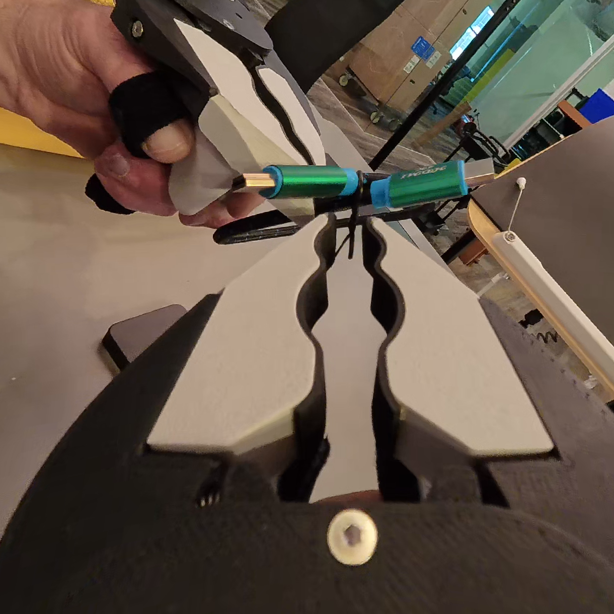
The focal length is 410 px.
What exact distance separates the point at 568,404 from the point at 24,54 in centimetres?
25.6

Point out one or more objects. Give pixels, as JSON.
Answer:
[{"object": "dark flat box", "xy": [139, 335]}]

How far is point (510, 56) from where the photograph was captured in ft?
14.059

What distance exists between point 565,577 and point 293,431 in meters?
0.042

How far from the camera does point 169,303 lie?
34.3 centimetres

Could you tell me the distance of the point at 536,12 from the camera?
402.9cm

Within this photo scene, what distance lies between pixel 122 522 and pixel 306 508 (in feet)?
0.082

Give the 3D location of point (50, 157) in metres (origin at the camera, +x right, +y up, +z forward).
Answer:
(-0.217, 0.132, 0.362)

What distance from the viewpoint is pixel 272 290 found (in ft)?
0.324

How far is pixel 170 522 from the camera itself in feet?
0.188

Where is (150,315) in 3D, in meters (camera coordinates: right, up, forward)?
(-0.111, -0.003, 0.313)

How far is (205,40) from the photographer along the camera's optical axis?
0.515 ft

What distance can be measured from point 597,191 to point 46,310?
0.551 m

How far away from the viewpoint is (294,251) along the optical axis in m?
0.111

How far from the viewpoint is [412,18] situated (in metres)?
3.237
